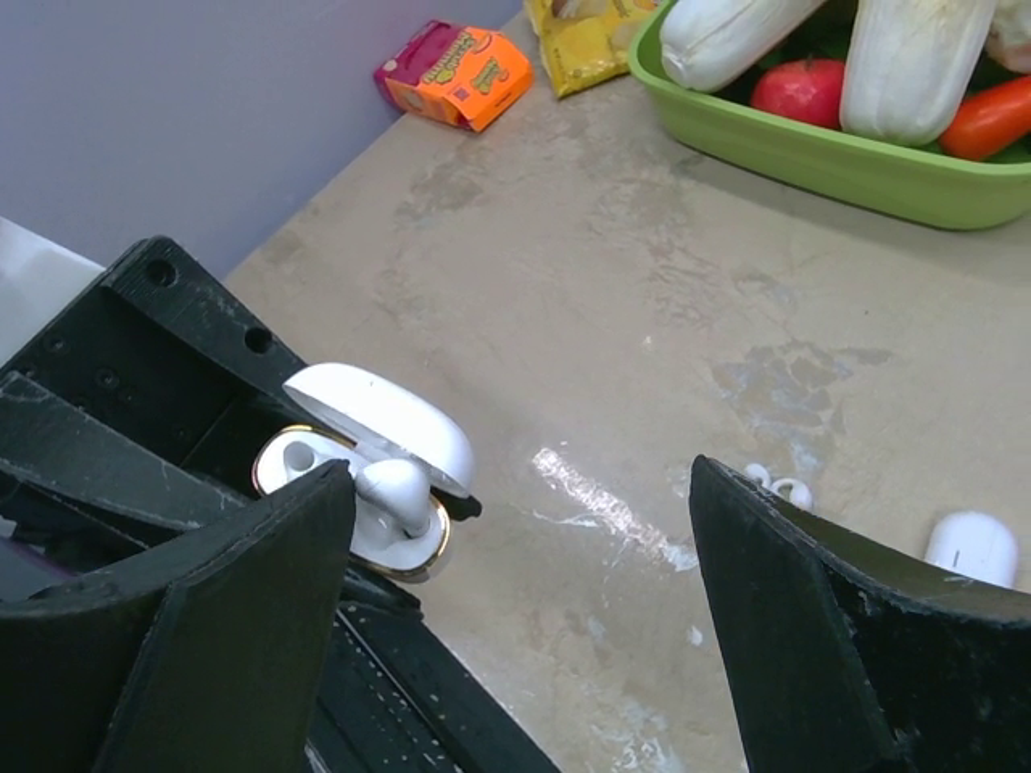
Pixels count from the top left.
the white earbud located at 395,483 physical width (inches) ... 0.7
the charging case located at 384,422 depth (from camera) (inches) ... 5.8
the white earbud located at 395,483 to the charging case located at 384,422 dist (inches) ... 0.6
the white earbud located at 395,483 distance from viewpoint (inches) ... 5.7
